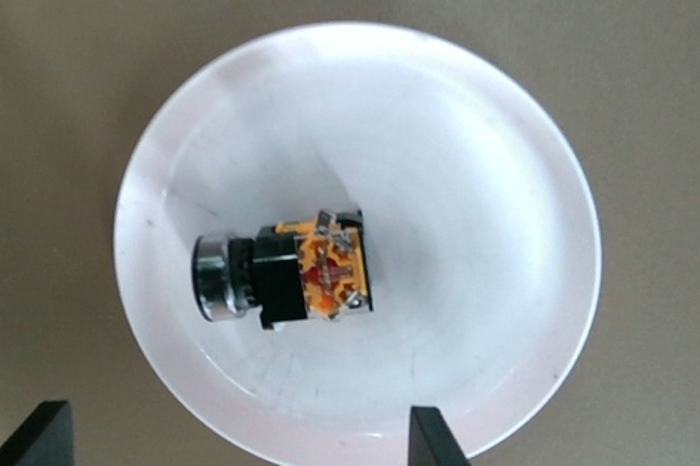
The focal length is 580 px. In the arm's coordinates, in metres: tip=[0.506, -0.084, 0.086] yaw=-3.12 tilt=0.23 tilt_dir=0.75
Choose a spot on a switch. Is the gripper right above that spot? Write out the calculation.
Switch: pixel (284, 270)
Where the gripper would land: (279, 329)
Error right in the image ≈ 0.001 m
Error up in the image ≈ 0.023 m
Image right, in the arm's axes = (cos(yaw), sin(yaw)) = (cos(-3.12), sin(-3.12)) = (-1.000, -0.022)
Image up, in the arm's axes = (-sin(yaw), cos(yaw)) = (0.022, -1.000)
Move = error right × image right + error up × image up = 0.001 × (-1.000, -0.022) + 0.023 × (0.022, -1.000) = (0.000, -0.023) m
New position = tip + move = (0.506, -0.084) + (0.000, -0.023) = (0.506, -0.107) m
Distance to move = √(0.000² + (-0.023)²) = 0.023 m
Lined up (within 0.02 m)? 0.023 ≥ 0.02, so no
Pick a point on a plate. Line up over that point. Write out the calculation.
Plate: pixel (475, 150)
Where the gripper would land: (279, 329)
Error right in the image ≈ 0.070 m
Error up in the image ≈ 0.064 m
Image right, in the arm's axes = (cos(yaw), sin(yaw)) = (cos(-3.12), sin(-3.12)) = (-1.000, -0.022)
Image up, in the arm's axes = (-sin(yaw), cos(yaw)) = (0.022, -1.000)
Move = error right × image right + error up × image up = 0.070 × (-1.000, -0.022) + 0.064 × (0.022, -1.000) = (-0.069, -0.066) m
New position = tip + move = (0.506, -0.084) + (-0.069, -0.066) = (0.437, -0.150) m
Distance to move = √((-0.069)² + (-0.066)²) = 0.095 m
Lined up already (within 0.02 m)? 0.095 ≥ 0.02, so no
